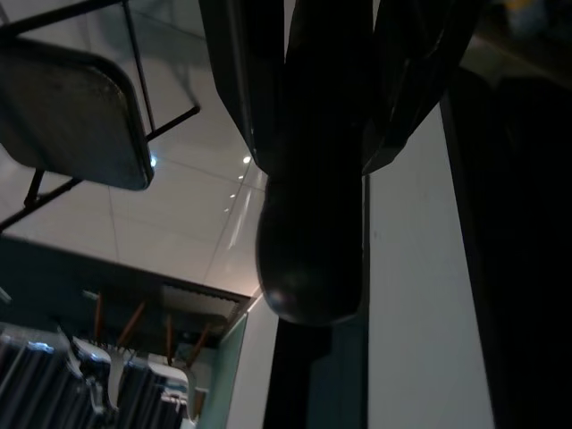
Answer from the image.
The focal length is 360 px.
[request] In this image, which is closer: the spot at (x=130, y=164) or the spot at (x=477, y=258)? Reply in plain English.
[reply] Going with the spot at (x=477, y=258).
[request] Which is the closer of the two, the spot at (x=63, y=163) or the spot at (x=133, y=96)? Reply in plain English.
[reply] Going with the spot at (x=133, y=96).
[request] Would the spot at (x=149, y=28) be farther from the viewpoint than the spot at (x=466, y=189)?
[reply] yes
[request] Does the spot at (x=449, y=188) fall at a range of less than 50 centimeters from the camera?
[reply] no
[request] Can you estimate how far the spot at (x=63, y=163) is from the spot at (x=149, y=28), in centimeters? Roughly is fine. Reply in plain English.
[reply] I get 41 centimeters.
[request] how far is it the spot at (x=449, y=188) to the spot at (x=130, y=164)
In centimeters, please. Roughly is fine. Reply in plain English.
[reply] Roughly 70 centimeters.
